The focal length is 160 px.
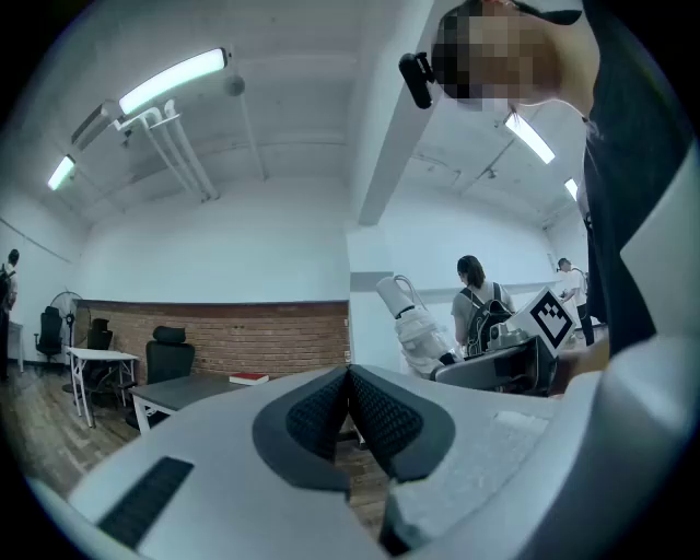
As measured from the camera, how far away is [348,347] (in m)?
1.602

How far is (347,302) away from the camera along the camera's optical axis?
173.4 centimetres

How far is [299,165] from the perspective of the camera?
6.193 feet

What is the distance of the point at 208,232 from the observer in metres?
1.600

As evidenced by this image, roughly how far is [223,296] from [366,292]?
143.2cm

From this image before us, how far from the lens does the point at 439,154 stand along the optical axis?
1723 millimetres

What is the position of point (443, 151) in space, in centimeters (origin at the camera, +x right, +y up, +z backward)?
(123.4, 169.5, -166.7)

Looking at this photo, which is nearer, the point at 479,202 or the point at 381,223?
the point at 381,223

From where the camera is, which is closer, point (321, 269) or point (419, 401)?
point (419, 401)

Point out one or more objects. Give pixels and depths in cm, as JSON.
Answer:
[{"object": "umbrella", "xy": [417, 329], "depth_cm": 18.7}]

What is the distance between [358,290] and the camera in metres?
1.582

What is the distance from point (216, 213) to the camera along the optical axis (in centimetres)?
168.6

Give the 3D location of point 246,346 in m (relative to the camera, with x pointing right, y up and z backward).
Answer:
(-1.024, -0.654, -1.453)

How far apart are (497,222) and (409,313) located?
11.566 ft

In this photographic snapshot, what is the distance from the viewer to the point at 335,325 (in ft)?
5.409

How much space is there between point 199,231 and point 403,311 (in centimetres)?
243.3

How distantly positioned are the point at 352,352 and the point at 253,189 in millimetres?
2320

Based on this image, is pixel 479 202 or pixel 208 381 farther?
pixel 479 202
